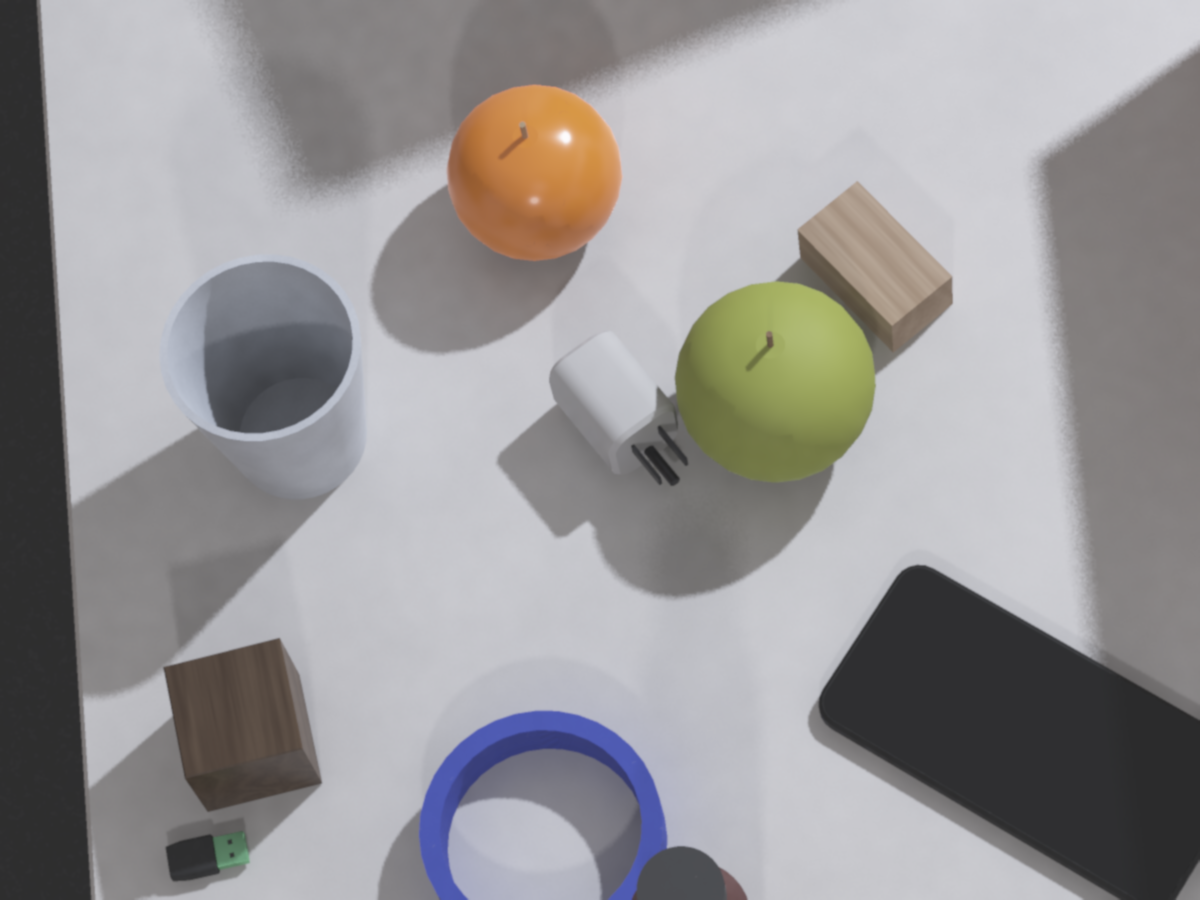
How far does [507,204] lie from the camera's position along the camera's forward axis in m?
1.424

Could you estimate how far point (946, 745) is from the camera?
1.374 metres

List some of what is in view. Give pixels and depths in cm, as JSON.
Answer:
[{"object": "cube", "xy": [242, 725], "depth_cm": 136.4}, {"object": "charger", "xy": [617, 406], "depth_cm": 140.7}]

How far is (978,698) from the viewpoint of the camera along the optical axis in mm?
1380

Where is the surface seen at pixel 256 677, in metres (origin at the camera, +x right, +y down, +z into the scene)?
(-0.129, 0.086, 1.371)

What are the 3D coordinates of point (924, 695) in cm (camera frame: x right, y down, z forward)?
(12.3, 9.3, 138.2)

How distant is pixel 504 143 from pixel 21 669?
2.637 ft

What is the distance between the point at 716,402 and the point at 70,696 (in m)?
0.836

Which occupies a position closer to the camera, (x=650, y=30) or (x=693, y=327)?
(x=693, y=327)

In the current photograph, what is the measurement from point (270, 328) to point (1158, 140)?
14.36 inches

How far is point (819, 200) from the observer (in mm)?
1473

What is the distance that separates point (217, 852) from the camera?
54.63 inches

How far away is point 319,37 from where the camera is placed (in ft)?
4.997

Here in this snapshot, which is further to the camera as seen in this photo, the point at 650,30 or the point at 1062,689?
the point at 650,30

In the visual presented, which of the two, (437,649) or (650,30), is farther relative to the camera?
(650,30)

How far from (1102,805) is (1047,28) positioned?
333 mm

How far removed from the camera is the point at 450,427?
1.451 metres

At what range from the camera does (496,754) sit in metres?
1.387
